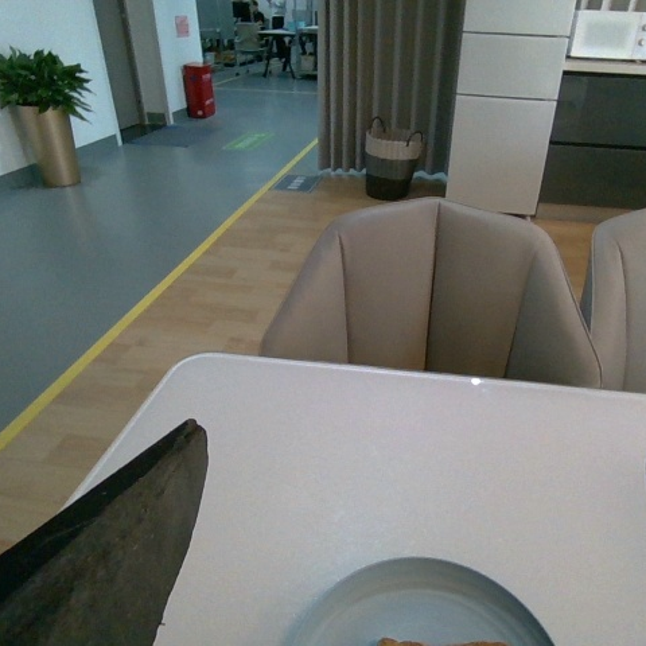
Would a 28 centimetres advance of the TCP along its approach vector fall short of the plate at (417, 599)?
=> No
